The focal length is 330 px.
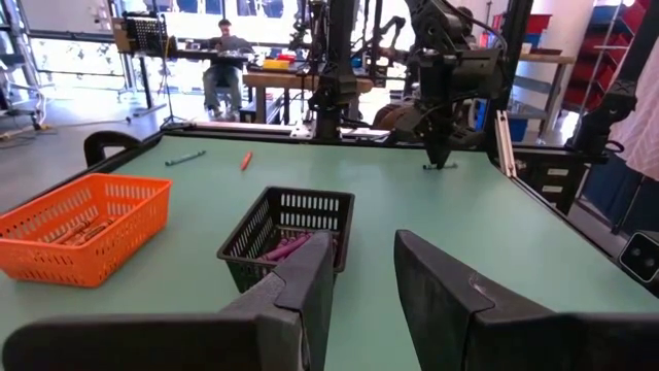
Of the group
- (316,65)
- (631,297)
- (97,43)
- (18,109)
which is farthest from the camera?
(97,43)

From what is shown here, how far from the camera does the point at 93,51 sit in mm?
3427

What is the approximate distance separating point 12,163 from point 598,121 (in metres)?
3.291

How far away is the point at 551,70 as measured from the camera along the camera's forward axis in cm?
335.7

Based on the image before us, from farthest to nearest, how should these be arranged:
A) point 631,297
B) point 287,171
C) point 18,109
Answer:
point 18,109
point 287,171
point 631,297

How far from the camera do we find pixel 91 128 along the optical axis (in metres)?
3.115

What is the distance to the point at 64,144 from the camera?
2.736 m

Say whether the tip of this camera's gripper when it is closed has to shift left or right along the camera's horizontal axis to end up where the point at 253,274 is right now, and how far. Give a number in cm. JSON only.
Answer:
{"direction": "left", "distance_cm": 8.3}

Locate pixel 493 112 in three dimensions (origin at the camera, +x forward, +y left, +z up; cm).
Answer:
(71.2, -34.5, 16.2)

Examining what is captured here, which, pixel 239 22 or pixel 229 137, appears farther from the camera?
pixel 239 22

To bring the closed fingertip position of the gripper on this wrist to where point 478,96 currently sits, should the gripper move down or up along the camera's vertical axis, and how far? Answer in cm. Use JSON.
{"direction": "up", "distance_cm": 16.4}

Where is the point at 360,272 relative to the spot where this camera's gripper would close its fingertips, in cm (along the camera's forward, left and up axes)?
(25.7, -2.1, -7.3)

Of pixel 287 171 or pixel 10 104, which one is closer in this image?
pixel 287 171

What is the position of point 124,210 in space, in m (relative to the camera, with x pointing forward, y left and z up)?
(0.436, 0.274, -0.030)

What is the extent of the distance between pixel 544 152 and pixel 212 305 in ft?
2.659

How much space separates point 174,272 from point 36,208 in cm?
16.9

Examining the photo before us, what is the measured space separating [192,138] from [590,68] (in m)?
4.096

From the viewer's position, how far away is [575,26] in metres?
3.140

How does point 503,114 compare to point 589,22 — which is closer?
point 503,114

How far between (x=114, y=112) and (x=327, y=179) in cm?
356.2

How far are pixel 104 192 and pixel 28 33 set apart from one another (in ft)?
14.125

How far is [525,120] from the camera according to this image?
3.370 m

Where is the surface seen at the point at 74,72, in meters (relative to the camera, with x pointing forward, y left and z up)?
(3.440, 2.691, 1.205)

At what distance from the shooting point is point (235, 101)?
3427mm

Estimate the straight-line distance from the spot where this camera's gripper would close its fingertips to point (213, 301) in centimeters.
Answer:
25.7

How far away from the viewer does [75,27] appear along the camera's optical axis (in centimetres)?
341.3

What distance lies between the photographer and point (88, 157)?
62.0cm
